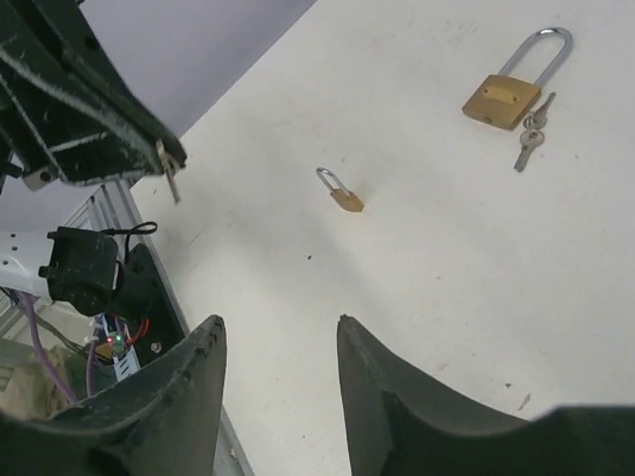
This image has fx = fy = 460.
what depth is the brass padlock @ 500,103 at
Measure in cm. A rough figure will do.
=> 44 cm.
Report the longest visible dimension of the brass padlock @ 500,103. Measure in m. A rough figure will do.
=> 0.12 m.
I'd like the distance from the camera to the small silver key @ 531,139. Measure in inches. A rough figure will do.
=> 17 in.
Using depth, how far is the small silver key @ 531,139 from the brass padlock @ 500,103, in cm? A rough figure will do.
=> 5 cm.
